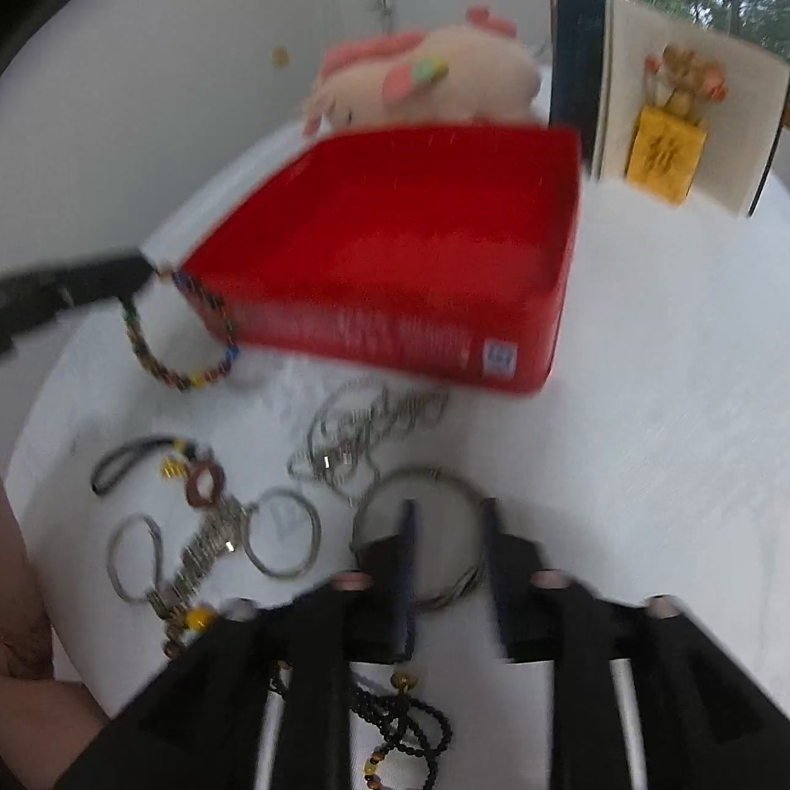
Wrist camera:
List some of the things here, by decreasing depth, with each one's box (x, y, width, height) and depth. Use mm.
- red plastic tray: [184, 126, 396, 266]; 256 mm
- silver bangle: [350, 465, 135, 146]; 150 mm

